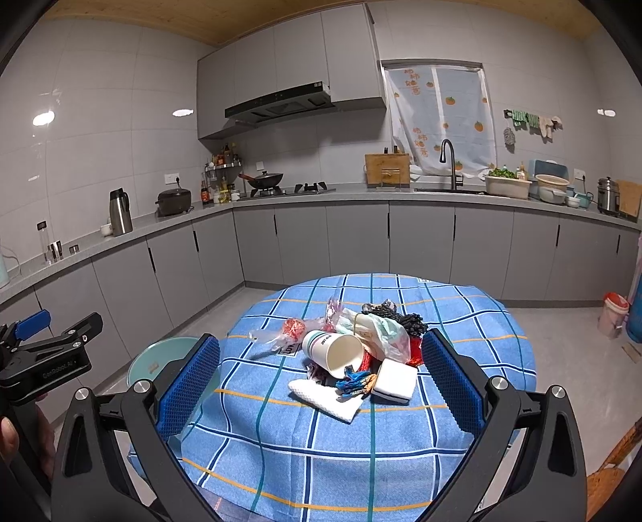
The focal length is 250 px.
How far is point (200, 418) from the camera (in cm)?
34.5
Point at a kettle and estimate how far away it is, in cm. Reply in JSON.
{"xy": [119, 200], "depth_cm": 102.2}
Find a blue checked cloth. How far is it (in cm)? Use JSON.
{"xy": [261, 450], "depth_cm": 26.7}
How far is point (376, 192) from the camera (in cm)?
151.1
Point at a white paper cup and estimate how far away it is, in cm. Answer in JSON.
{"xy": [331, 350], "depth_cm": 33.7}
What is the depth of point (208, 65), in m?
1.752
